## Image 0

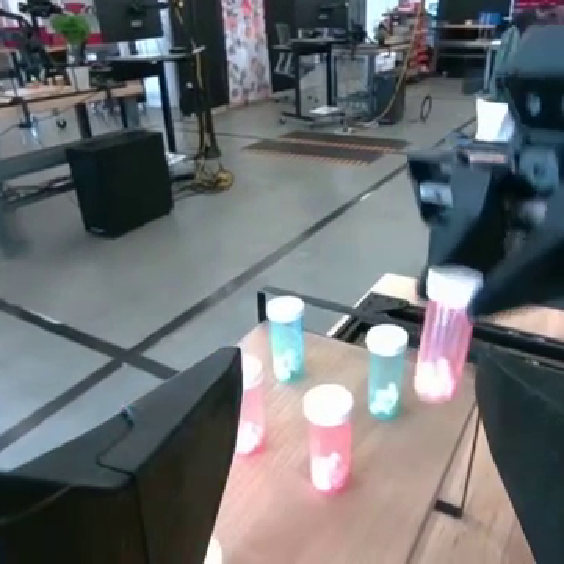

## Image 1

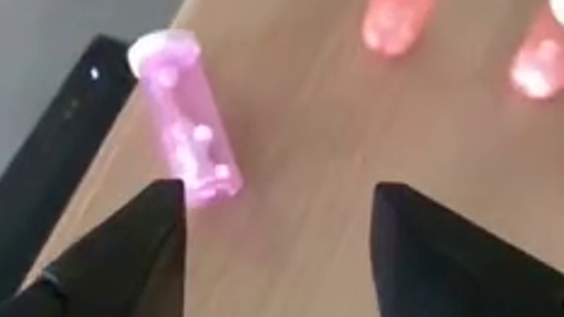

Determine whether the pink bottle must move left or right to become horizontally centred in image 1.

right

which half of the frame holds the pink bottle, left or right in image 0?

right

